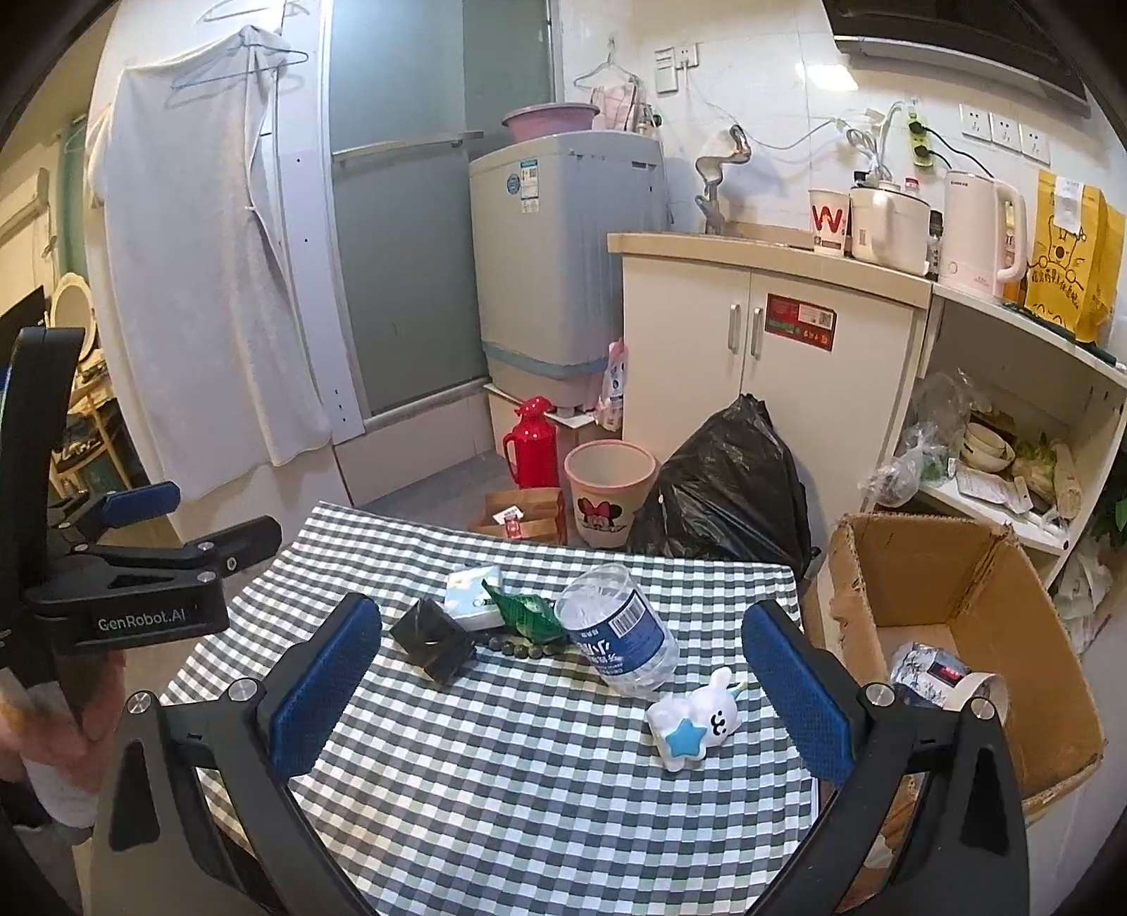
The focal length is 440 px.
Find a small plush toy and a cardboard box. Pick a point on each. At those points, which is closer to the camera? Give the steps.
Small plush toy: at (694, 723), depth ≈ 23.9 cm
Cardboard box: at (546, 520), depth ≈ 92.0 cm
Compare the depths: 23.9 < 92.0
Closer to the camera: small plush toy
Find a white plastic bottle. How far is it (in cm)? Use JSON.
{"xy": [604, 611], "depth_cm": 27.3}
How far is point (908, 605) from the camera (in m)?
0.333
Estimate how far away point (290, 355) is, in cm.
100.9
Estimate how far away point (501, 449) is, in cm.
161.5
